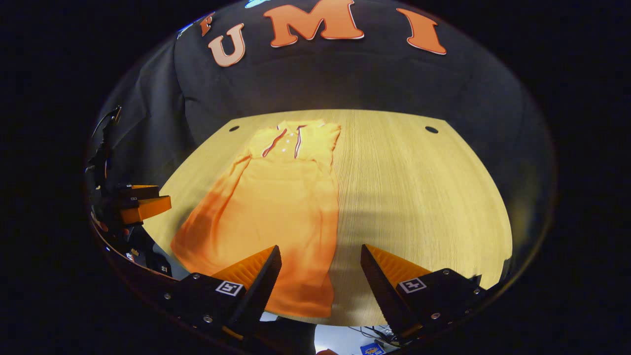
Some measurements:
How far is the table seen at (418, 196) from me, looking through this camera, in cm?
25.1 cm

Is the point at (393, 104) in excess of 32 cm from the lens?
Yes

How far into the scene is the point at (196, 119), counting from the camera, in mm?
648 mm

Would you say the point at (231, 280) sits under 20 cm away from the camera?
Yes

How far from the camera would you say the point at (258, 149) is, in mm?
428 mm

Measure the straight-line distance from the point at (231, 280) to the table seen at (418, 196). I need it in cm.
30.7 cm

